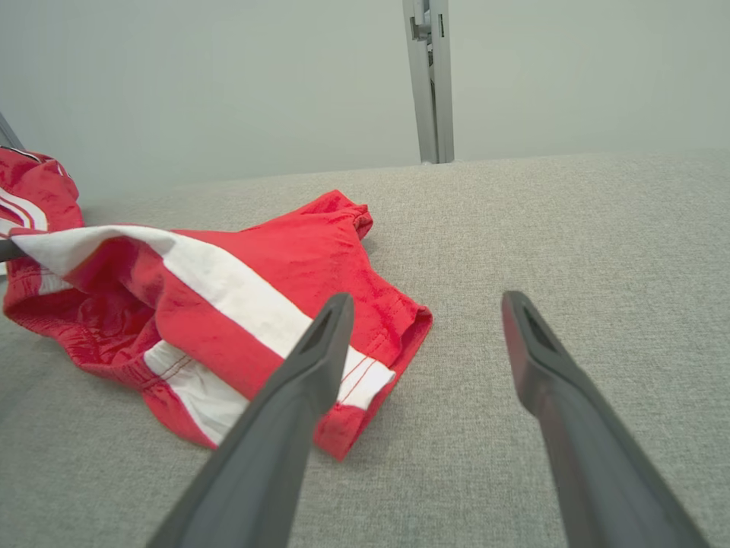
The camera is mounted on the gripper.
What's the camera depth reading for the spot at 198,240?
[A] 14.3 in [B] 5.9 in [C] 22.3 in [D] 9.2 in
D
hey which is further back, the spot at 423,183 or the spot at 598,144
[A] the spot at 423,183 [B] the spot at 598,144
B
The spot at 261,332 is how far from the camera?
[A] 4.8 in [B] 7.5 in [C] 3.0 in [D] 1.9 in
B
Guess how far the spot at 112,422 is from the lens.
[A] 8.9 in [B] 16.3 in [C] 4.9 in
A
